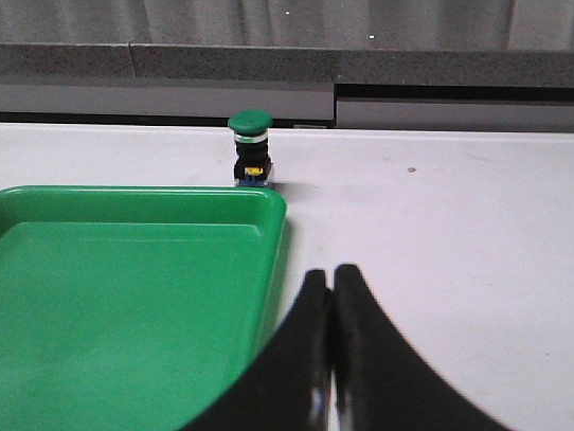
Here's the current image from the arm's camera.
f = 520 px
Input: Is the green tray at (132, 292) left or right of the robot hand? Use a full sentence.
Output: To grasp the green tray at (132, 292), the jaws have to slide left.
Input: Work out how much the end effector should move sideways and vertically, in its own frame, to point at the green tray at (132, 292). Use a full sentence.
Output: In the gripper frame, pointing the fingers straight at the green tray at (132, 292) calls for a shift of 0.141 meters to the left and 0.144 meters down.
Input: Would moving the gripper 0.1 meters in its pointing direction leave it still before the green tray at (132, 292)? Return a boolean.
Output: True
